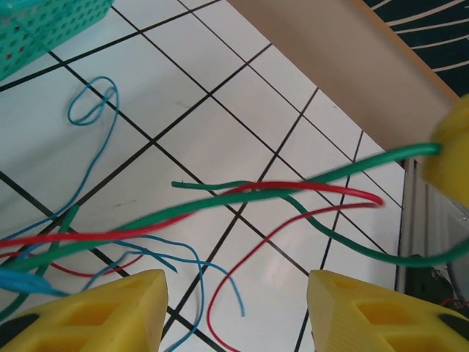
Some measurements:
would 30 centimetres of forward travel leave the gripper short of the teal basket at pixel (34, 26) no
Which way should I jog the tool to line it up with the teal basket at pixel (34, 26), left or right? Left, that's it.
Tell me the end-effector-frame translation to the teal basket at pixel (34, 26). It's 13.0 centimetres left, 7.7 centimetres up and 13.9 centimetres forward.
